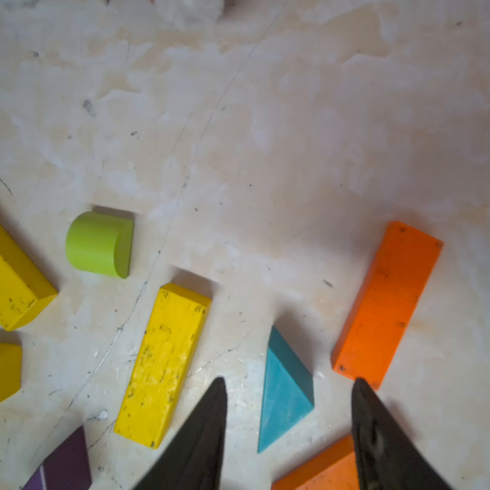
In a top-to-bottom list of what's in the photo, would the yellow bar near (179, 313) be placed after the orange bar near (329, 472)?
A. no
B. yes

A

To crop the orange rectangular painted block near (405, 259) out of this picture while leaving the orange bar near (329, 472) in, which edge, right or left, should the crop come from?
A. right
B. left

A

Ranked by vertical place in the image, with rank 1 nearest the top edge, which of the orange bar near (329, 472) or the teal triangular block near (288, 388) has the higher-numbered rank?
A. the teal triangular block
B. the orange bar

B

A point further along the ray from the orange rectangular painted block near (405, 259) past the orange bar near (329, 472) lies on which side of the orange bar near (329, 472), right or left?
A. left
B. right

A

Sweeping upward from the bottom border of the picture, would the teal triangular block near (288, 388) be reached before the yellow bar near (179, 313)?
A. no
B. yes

B

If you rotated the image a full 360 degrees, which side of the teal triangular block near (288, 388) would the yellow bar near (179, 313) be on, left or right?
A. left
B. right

A

